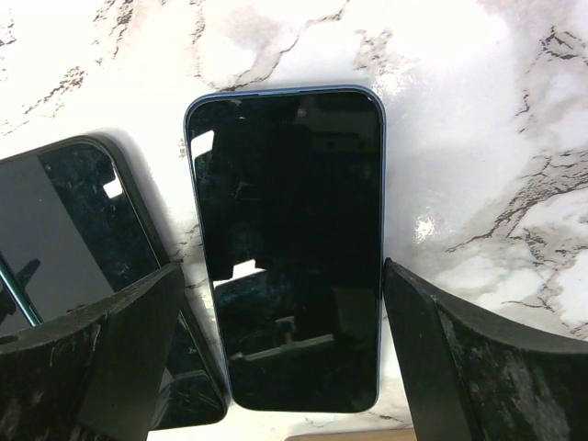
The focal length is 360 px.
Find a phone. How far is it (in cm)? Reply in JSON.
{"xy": [287, 163], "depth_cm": 13.3}
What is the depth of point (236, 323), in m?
0.16
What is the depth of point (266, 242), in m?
0.14
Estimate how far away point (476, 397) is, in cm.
7.1
